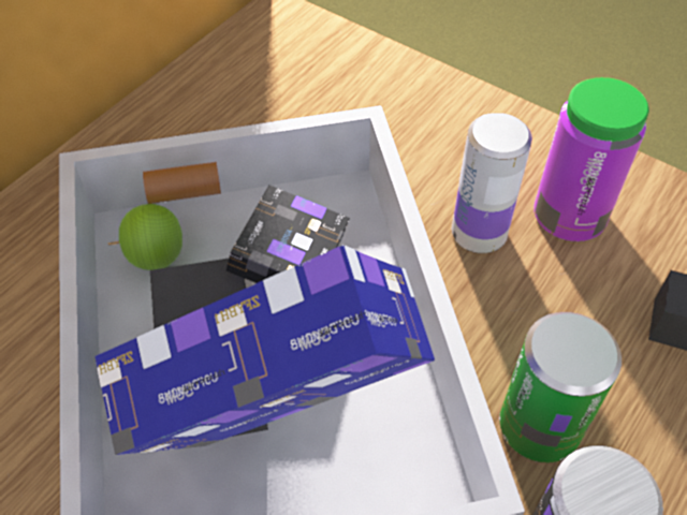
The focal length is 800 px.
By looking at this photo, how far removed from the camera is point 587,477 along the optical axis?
0.496 metres

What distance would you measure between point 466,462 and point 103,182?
1.358ft

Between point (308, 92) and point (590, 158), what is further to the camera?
point (308, 92)

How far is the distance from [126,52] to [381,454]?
0.515 metres

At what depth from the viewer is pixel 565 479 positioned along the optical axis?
495mm

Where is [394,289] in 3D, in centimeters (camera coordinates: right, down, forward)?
(3.2, 2.0, 51.0)

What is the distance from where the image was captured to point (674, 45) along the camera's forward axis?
2.295 metres

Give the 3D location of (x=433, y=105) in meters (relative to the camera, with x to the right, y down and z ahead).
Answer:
(0.098, -0.166, 0.876)

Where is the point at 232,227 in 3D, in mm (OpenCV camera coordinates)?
(-106, -28, 769)

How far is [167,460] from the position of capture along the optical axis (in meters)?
0.628

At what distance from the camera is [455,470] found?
623 millimetres

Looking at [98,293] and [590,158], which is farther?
[98,293]

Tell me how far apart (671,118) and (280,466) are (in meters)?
1.825

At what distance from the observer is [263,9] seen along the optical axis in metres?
0.979

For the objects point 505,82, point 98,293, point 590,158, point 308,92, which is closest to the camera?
point 590,158

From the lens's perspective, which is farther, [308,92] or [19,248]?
[308,92]

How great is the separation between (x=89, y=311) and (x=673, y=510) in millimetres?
490

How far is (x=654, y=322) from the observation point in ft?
2.270

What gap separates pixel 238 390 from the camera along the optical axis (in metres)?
0.475

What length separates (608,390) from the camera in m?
0.544

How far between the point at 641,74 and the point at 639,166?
5.082ft

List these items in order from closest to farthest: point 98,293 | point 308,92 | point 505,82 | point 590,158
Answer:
point 590,158 → point 98,293 → point 308,92 → point 505,82

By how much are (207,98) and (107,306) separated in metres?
0.283
